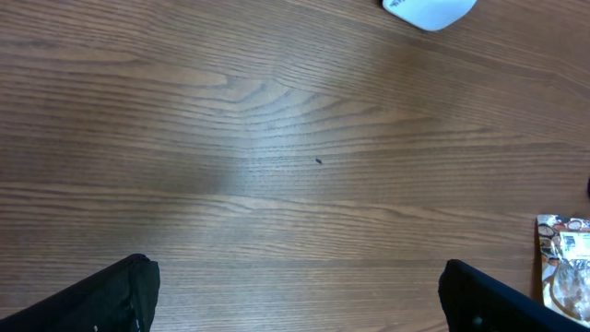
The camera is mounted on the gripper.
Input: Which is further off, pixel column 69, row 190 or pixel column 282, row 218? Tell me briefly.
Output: pixel column 282, row 218
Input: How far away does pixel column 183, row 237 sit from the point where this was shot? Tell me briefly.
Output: Estimated at 12.0 inches.
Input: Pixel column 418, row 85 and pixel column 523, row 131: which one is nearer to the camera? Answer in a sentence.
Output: I'd say pixel column 418, row 85.
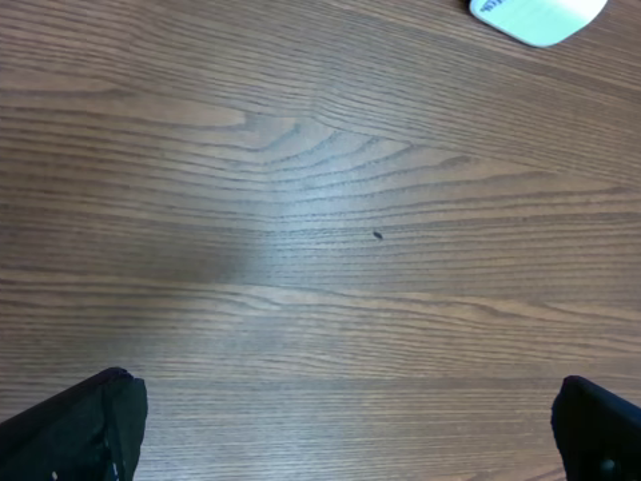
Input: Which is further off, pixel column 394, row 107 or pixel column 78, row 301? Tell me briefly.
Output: pixel column 394, row 107
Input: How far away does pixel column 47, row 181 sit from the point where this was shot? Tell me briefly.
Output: Estimated at 11.1 inches.
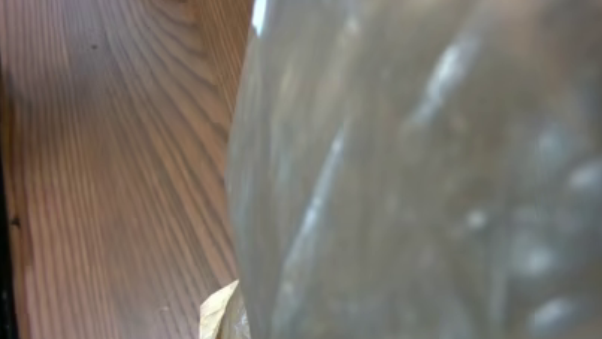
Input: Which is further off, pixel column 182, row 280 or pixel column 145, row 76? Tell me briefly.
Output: pixel column 145, row 76
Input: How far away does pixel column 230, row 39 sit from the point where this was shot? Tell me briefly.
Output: Estimated at 14.7 inches.
